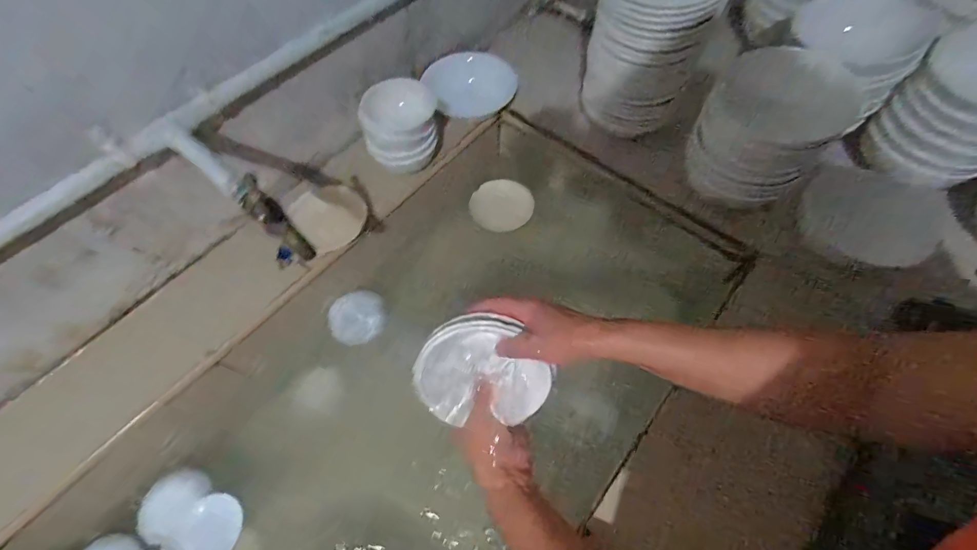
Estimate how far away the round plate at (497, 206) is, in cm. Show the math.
Edges: (468, 204), (535, 204)
Physical span ~ 11.5 cm
Apparent span = 535 - 468 = 67 px
Focal length ~ 410 px
Depth = focal length * physical span / apparent span = 410 * 11.5 / 67 = 70.4 cm
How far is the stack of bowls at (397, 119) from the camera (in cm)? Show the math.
Edges: (398, 77), (398, 173)
Physical span ~ 14.0 cm
Apparent span = 173 - 77 = 96 px
Depth = focal length * physical span / apparent span = 410 * 14.0 / 96 = 59.8 cm
